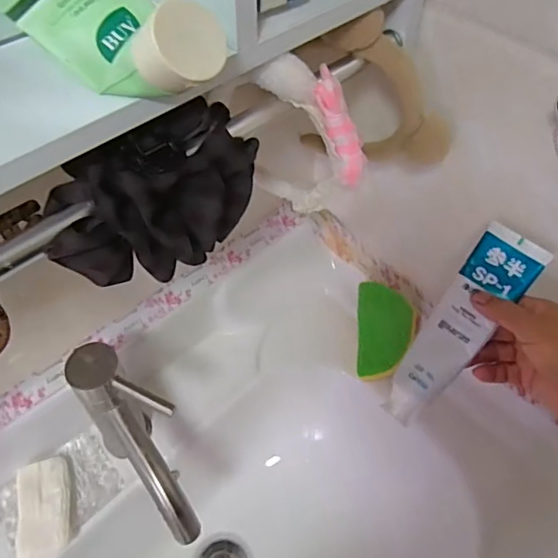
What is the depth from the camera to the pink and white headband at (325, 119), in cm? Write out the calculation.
Edge pixels: (297, 56), (297, 211)
True span across the line of sight ≈ 12.4 cm
Span in pixels = 211 - 56 = 155 px
Focal length ≈ 530 px
Depth = focal length × true span / span in pixels = 530 × 12.4 / 155 = 42.4 cm
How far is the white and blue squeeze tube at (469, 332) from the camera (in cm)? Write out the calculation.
Edge pixels: (524, 237), (392, 414)
True span across the line of sight ≈ 19.6 cm
Span in pixels = √((524 - 392)² + (414 - 237)²) = 221 px
Depth = focal length × true span / span in pixels = 530 × 19.6 / 221 = 47.0 cm
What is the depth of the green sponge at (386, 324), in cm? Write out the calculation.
Edge pixels: (374, 281), (372, 381)
True span across the line of sight ≈ 12.1 cm
Span in pixels = √((374 - 372)² + (381 - 281)²) = 100 px
Depth = focal length × true span / span in pixels = 530 × 12.1 / 100 = 64.1 cm
